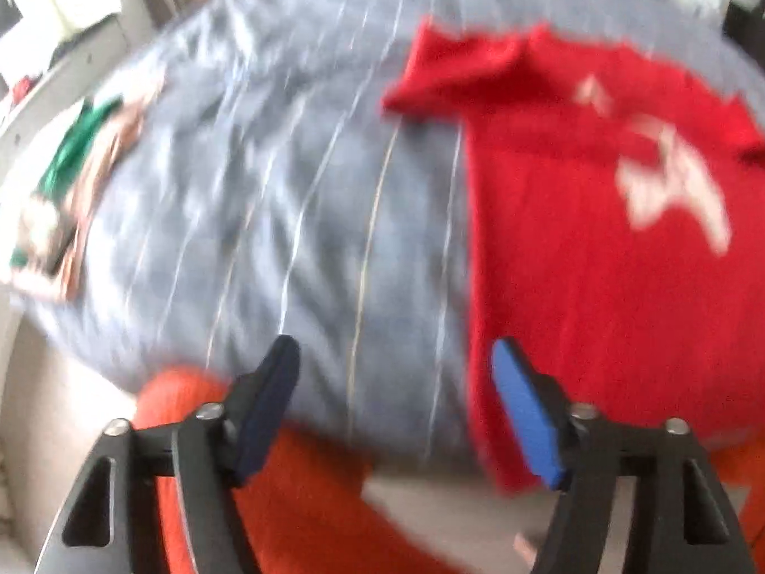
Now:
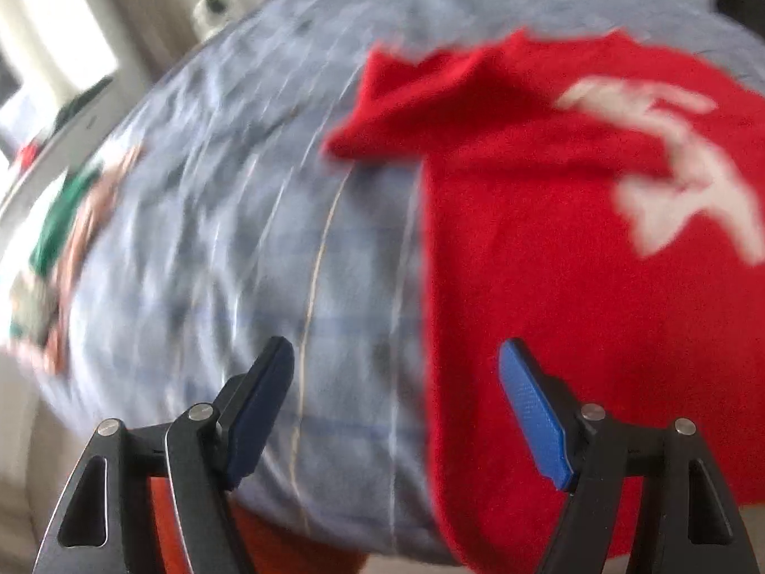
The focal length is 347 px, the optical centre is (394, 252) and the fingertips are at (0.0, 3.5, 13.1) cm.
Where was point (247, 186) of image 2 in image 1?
[297, 125]
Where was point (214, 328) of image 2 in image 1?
[272, 249]
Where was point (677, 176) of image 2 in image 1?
[663, 168]
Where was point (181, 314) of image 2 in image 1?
[232, 236]
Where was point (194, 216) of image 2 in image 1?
[242, 147]
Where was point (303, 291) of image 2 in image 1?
[364, 219]
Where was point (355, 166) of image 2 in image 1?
[400, 118]
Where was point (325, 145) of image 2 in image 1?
[379, 98]
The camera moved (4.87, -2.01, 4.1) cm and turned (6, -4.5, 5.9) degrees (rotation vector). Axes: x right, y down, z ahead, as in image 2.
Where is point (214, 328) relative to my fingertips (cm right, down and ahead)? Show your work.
Same point in image 1: (272, 249)
Lens distortion: too large to triangulate
Depth by eye ≈ 19.4 cm
Right of the camera ≈ -11.3 cm
Down from the camera ≈ 4.7 cm
Offset = (right, down, depth) - fingertips = (-11.3, 4.7, 19.4) - (0.0, 3.5, 13.1) = (-11.3, 1.2, 6.3) cm
Is that point where the fingertips would close? no
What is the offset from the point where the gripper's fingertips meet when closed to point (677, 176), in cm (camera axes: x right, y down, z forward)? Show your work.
Same point in image 1: (663, 168)
Lens distortion: too large to triangulate
Depth by eye ≈ 16.8 cm
Right of the camera ≈ 18.8 cm
Down from the camera ≈ -5.1 cm
Offset = (right, down, depth) - fingertips = (18.8, -5.1, 16.8) - (0.0, 3.5, 13.1) = (18.8, -8.6, 3.7) cm
Is that point where the fingertips would close? no
